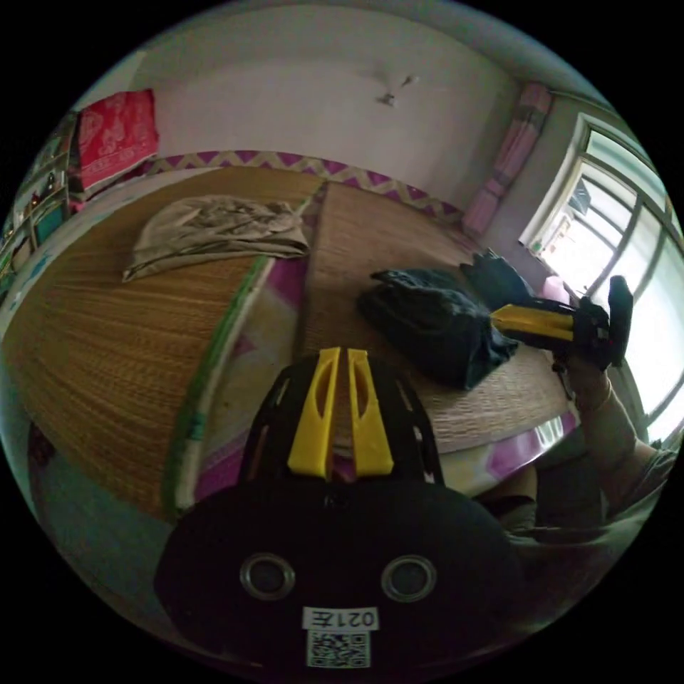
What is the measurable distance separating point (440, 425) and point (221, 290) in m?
0.461

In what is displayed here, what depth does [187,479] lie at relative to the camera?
155mm

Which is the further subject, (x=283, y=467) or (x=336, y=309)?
(x=336, y=309)

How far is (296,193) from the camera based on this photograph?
0.870m

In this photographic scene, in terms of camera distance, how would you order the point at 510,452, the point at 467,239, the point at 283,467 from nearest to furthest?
the point at 283,467
the point at 510,452
the point at 467,239

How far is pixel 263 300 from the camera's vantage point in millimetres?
369

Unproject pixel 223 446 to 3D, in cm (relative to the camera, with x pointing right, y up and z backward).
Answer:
(-15.4, -12.2, -20.5)

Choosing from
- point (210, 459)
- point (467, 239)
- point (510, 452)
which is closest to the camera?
point (210, 459)

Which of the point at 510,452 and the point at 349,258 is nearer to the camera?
the point at 510,452

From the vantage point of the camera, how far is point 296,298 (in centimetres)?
39.8

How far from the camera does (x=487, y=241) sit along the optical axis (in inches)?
59.21

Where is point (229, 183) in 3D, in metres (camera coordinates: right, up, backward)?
(-0.698, 0.982, -0.826)

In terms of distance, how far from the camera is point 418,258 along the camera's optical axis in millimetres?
720

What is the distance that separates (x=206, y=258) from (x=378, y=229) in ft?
2.376

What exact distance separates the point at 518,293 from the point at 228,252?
0.909 meters

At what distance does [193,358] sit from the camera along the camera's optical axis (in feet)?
0.784

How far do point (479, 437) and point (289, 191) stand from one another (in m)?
1.296

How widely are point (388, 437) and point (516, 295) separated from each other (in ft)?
2.654

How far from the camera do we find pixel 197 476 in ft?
0.553

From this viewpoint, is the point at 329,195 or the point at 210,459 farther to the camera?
the point at 329,195

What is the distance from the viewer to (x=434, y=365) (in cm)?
34.3

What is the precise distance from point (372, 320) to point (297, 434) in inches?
13.30

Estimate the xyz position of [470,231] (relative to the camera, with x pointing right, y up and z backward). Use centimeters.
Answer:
(127.3, 120.4, -162.6)
